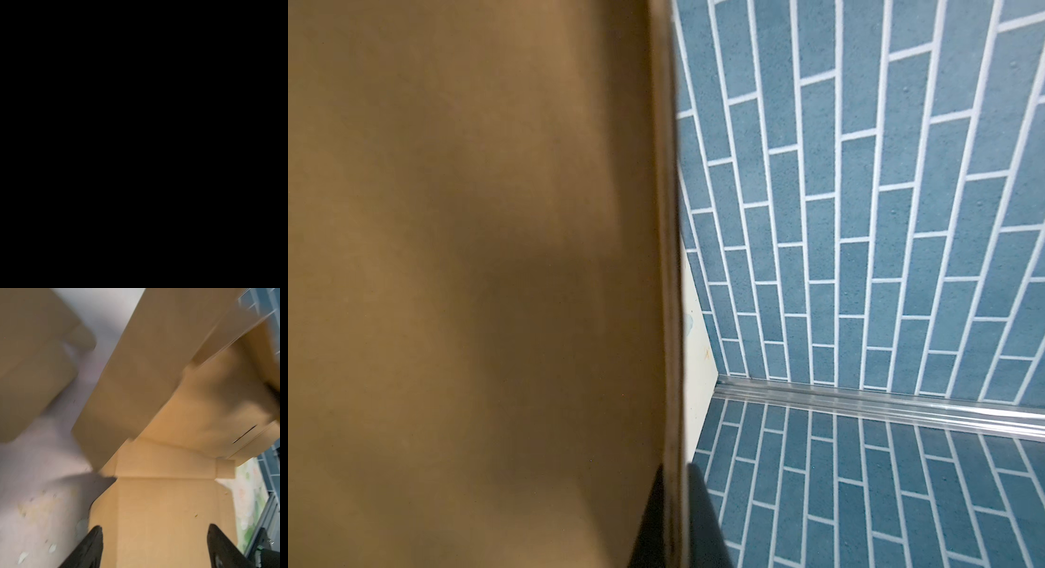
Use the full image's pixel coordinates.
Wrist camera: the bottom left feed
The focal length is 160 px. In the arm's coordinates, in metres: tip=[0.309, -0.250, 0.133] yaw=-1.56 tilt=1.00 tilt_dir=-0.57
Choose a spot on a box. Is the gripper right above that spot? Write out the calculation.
Box: pixel (166, 506)
Where the gripper would land: (84, 515)
Gap right in the picture ≈ 0.129 m
Gap up in the picture ≈ 0.005 m
Picture right, in the arm's axes = (cos(yaw), sin(yaw)) = (cos(-1.56), sin(-1.56)) = (0.011, -1.000)
Picture up, in the arm's axes = (-sin(yaw), cos(yaw)) = (1.000, 0.011)
Move = gap right × picture right + gap up × picture up = 0.129 × (0.011, -1.000) + 0.005 × (1.000, 0.011) = (0.006, -0.129) m
Target = tip + move = (0.309, -0.250) + (0.006, -0.129) = (0.315, -0.379) m
Distance to move = √(0.006² + (-0.129)²) = 0.129 m
Lined up (within 0.02 m)? 0.129 ≥ 0.02, so no
